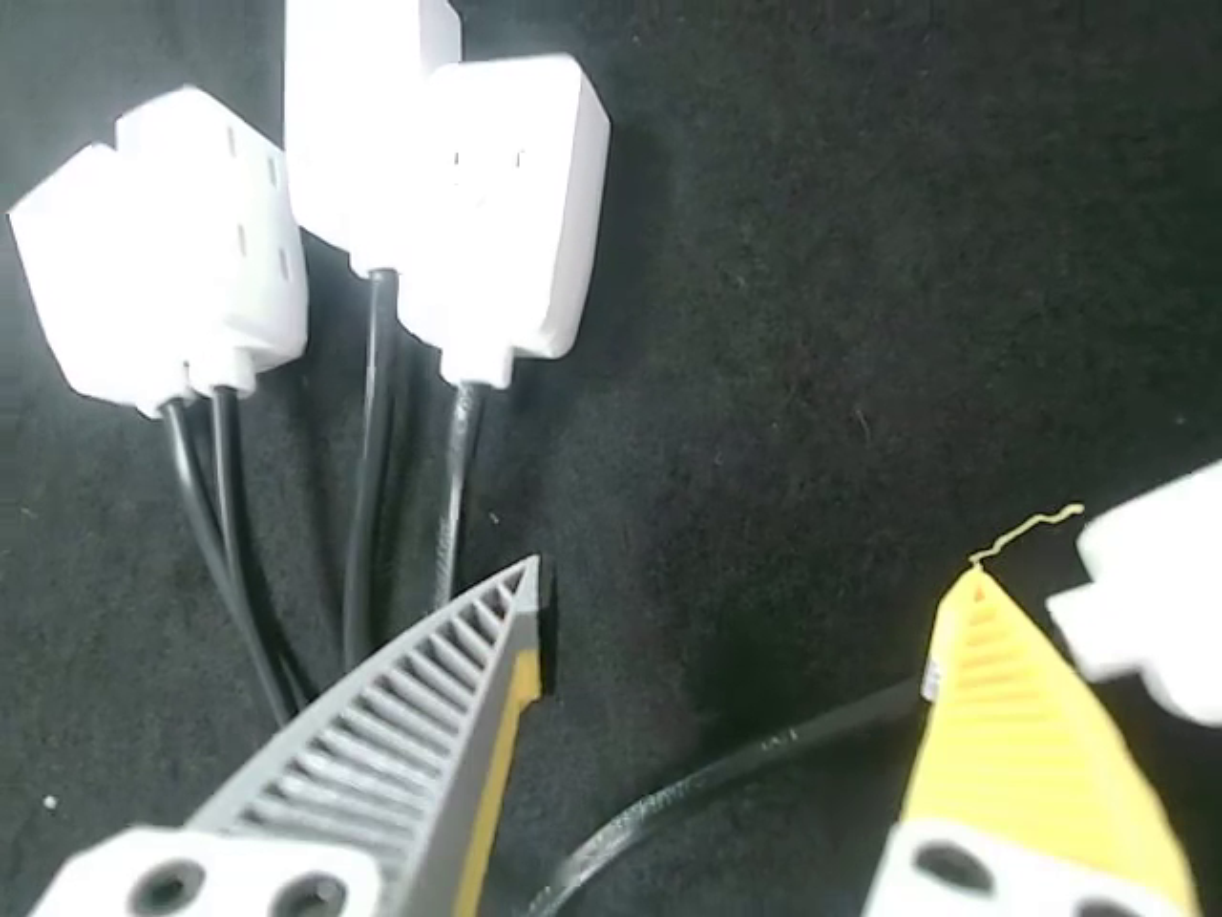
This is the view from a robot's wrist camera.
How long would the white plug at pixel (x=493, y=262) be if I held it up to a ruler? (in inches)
2.3 inches
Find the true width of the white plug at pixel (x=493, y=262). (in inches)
1.3 inches
